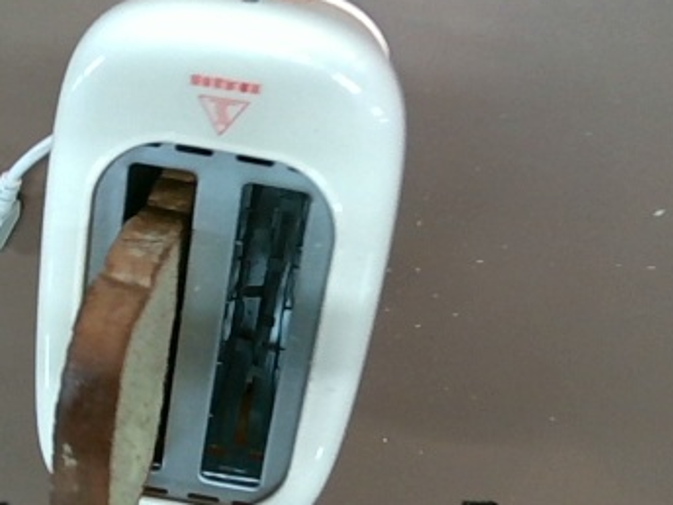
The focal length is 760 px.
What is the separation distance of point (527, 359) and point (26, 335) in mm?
312

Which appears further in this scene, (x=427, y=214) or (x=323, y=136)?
(x=427, y=214)

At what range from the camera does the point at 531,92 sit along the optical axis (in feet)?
1.372

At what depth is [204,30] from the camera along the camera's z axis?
250 mm

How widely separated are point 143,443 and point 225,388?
4.5cm

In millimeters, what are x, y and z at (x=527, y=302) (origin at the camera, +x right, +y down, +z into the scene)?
(113, 29, 462)

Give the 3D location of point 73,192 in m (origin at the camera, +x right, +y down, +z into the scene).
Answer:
(-0.095, -0.022, 0.268)

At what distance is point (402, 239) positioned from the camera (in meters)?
0.447

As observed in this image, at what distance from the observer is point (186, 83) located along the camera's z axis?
253 mm

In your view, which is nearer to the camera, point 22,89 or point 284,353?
point 284,353

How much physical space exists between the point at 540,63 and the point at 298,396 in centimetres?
23.1

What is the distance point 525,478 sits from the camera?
19.94 inches

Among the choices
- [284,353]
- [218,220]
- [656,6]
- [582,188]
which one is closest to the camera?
[218,220]

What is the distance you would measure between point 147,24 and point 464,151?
0.737 ft

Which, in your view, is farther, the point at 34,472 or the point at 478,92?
the point at 34,472

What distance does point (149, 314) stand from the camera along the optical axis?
9.55 inches

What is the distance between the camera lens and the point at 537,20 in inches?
15.94

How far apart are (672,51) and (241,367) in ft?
0.938

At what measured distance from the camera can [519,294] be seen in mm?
460

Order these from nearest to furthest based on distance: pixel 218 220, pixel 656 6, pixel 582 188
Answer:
pixel 218 220, pixel 656 6, pixel 582 188

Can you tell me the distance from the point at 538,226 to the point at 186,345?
0.775ft

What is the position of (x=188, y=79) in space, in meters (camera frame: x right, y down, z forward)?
(-0.050, -0.059, 0.253)

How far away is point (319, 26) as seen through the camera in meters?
0.258
